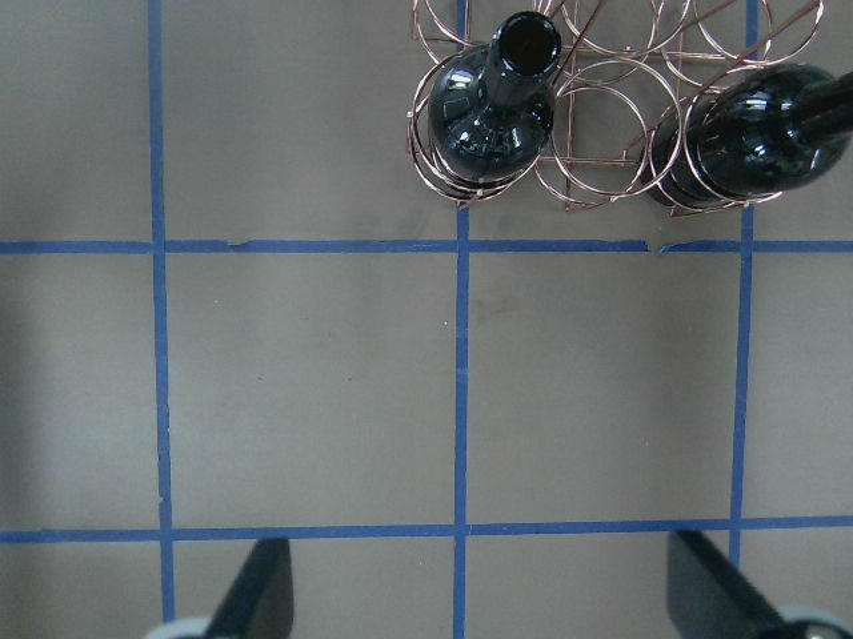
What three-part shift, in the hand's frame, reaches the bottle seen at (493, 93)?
1.7 cm right, then 15.1 cm up, then 14.1 cm forward.

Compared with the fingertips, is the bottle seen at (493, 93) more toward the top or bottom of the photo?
Top.

